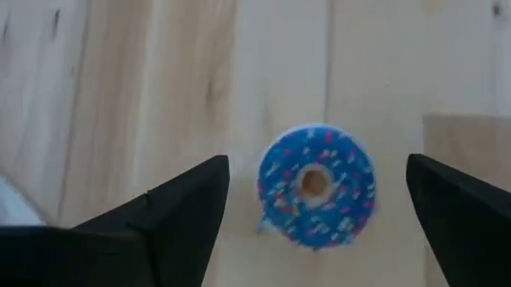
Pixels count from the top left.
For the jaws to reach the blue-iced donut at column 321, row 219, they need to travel 0.0 inches right, 0.8 inches down and 0.0 inches forward.
